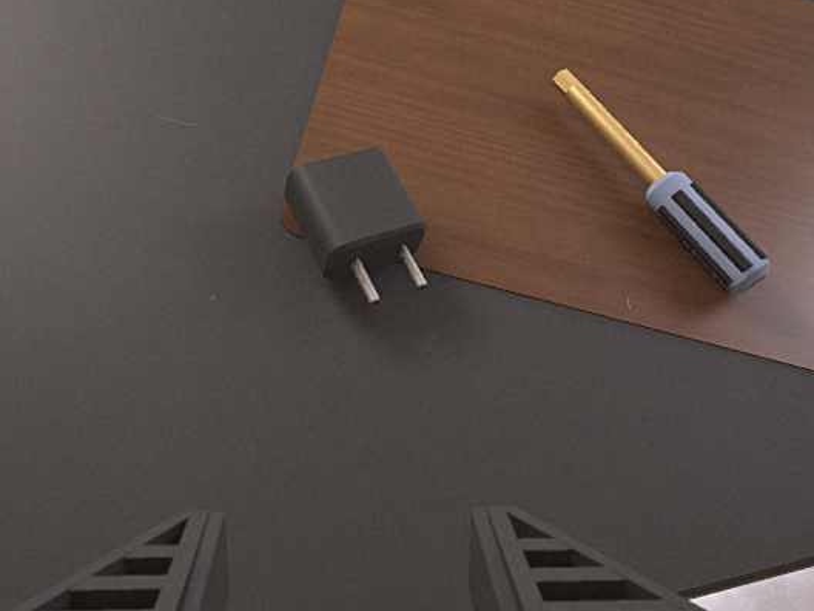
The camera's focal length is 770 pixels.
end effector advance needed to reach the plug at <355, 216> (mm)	164
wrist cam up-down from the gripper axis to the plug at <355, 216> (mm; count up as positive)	19
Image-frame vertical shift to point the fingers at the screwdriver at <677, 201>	up
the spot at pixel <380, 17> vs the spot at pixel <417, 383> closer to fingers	spot at pixel <417, 383>
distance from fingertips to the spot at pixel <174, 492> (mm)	129
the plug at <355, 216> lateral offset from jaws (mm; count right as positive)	4
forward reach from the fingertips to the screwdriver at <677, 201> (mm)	205
